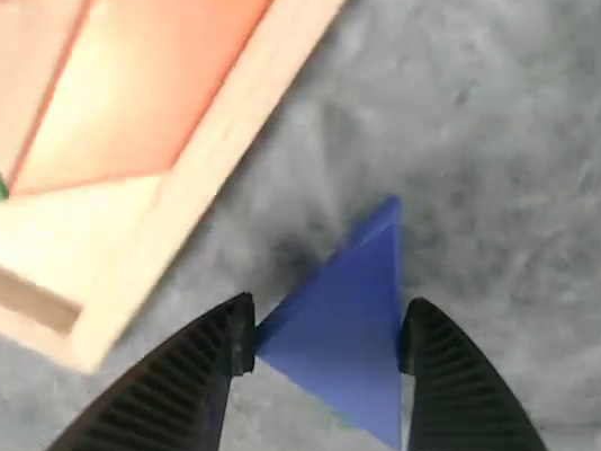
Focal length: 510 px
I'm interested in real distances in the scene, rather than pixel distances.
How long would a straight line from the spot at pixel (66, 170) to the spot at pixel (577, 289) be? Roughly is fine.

0.13 metres.

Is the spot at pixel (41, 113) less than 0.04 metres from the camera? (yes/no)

No.

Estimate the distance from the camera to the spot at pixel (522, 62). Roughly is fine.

0.11 metres.

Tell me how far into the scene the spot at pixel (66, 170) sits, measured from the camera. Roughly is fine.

0.11 metres.

